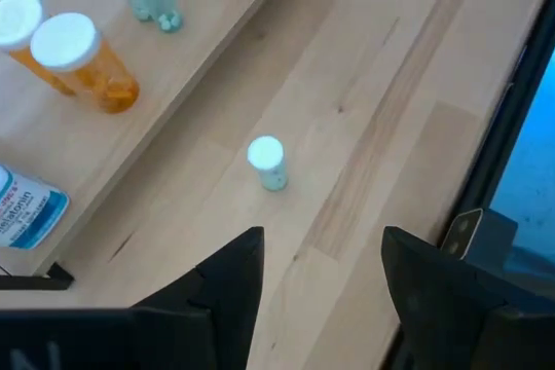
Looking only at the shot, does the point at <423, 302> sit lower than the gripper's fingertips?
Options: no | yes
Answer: yes
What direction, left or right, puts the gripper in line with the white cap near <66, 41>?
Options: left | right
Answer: left
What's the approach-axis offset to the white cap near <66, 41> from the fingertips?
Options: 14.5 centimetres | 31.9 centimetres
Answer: 14.5 centimetres
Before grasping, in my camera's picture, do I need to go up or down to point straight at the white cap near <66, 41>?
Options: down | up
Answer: up
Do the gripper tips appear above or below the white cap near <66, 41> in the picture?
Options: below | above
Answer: below
